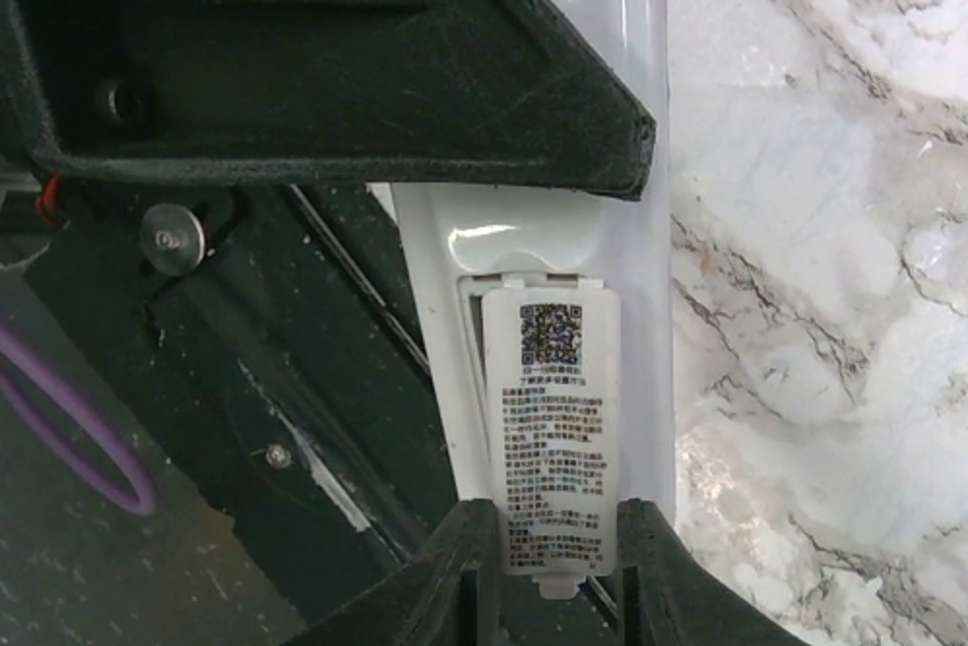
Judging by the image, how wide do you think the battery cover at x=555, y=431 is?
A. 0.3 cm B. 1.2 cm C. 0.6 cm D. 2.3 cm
D. 2.3 cm
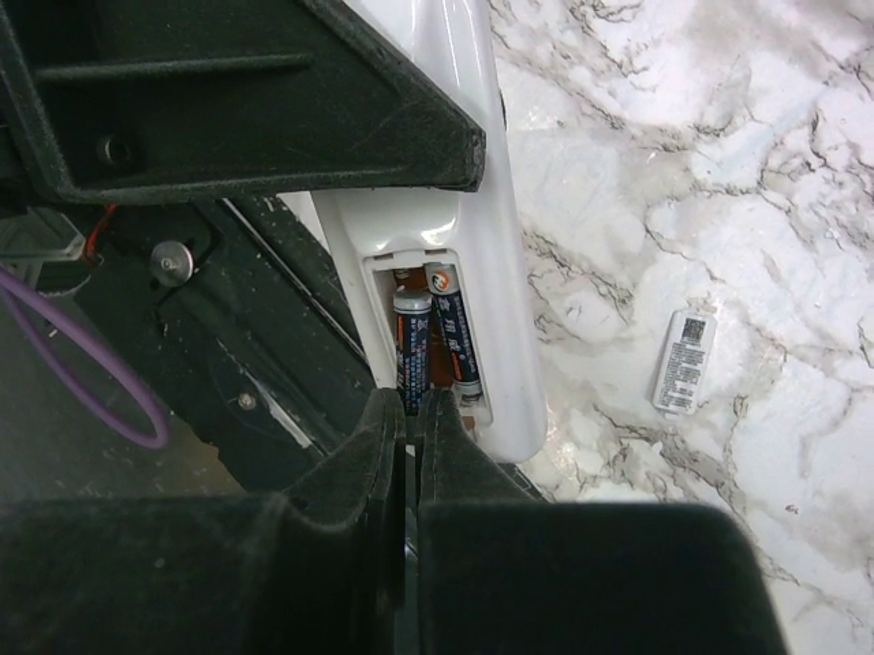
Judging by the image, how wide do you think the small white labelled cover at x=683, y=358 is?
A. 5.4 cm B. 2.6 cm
B. 2.6 cm
